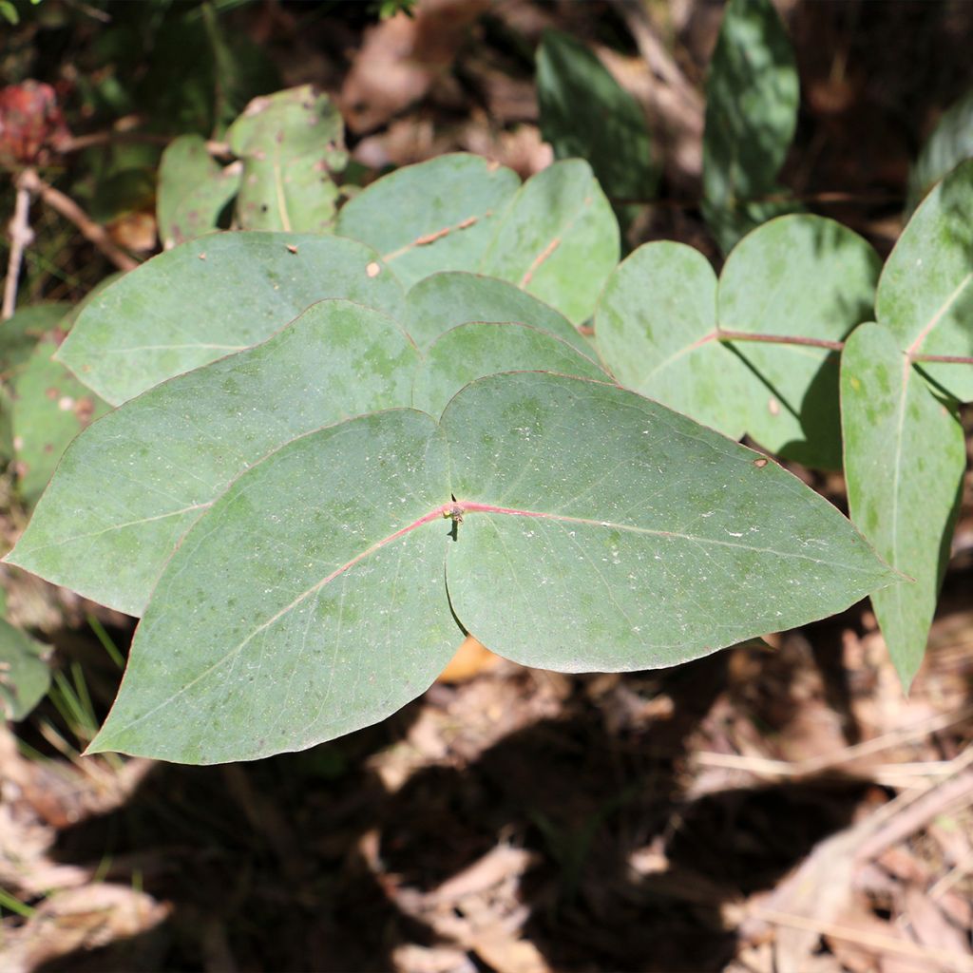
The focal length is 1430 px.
<question>What's the depth to the plant stem at [778, 339]?</question>
<answer>28.6 cm.</answer>
<question>Which has more distance from the camera: the point at [640, 343] or the point at [296, 708]?</question>
<answer>The point at [640, 343].</answer>
<question>Where along the depth axis is the leaf blade at [629, 530], counting from the camera?</question>
<answer>23.1 cm.</answer>
<question>How far away from the viewer does the point at [347, 455] sit?</question>
<answer>22.8 cm.</answer>
<question>Depth to the point at [878, 343], please.</question>
<answer>26.6 cm.</answer>
<question>How far does the point at [878, 343] sit from the leaf blade at [629, 530]?</question>
<answer>7.0 cm.</answer>
<question>need distance the point at [640, 343] to the plant stem at [778, 339]</question>
<answer>3.0 cm.</answer>
